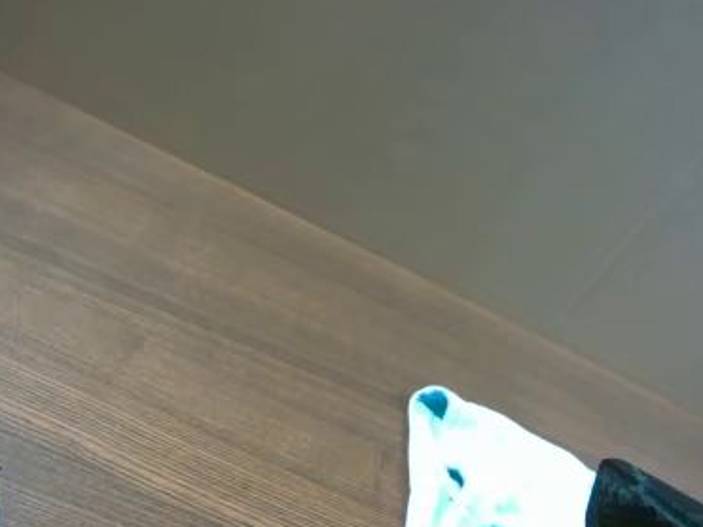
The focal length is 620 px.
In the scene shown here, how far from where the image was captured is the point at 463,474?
1.332 ft

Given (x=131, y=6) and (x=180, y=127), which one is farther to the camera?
(x=180, y=127)

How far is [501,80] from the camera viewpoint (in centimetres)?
55.6

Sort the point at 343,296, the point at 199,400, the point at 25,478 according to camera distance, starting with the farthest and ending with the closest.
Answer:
the point at 343,296, the point at 199,400, the point at 25,478

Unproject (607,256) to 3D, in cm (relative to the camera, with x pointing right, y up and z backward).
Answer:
(24.6, 0.6, -62.0)

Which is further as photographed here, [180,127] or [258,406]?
[180,127]

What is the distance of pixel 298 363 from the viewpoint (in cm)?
42.2

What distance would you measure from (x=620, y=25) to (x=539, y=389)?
1.033 ft

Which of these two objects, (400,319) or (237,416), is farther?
(400,319)

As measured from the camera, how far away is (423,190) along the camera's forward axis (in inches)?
23.88

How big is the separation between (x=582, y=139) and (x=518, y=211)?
0.09m

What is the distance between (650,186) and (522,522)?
0.34 m

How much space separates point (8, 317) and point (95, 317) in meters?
0.05

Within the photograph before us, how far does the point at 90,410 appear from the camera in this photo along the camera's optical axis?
301 mm

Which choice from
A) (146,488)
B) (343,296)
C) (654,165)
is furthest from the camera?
(654,165)

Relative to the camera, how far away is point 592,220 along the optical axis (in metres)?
0.60

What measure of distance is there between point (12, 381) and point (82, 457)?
0.184ft

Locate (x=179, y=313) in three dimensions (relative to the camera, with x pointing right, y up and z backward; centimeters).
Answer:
(-11.5, -3.3, -40.2)

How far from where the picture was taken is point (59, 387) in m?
0.30

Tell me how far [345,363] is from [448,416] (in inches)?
3.26

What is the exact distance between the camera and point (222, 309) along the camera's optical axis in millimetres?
430

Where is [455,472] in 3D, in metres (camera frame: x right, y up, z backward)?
(0.067, -0.137, -0.408)

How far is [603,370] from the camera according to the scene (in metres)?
0.67
